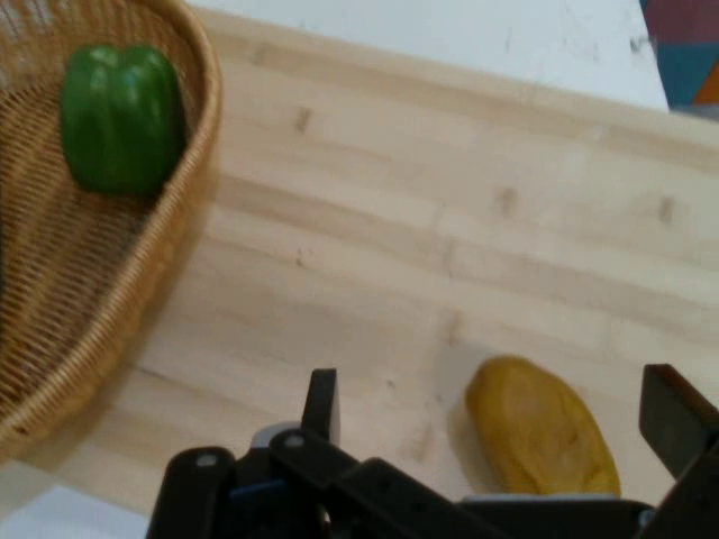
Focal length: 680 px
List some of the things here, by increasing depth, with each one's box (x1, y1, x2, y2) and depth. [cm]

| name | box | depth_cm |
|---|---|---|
| yellow potato | [465, 356, 620, 495] | 32.1 |
| green bell pepper | [61, 45, 184, 197] | 39.1 |
| brown wicker basket | [0, 0, 221, 462] | 42.5 |

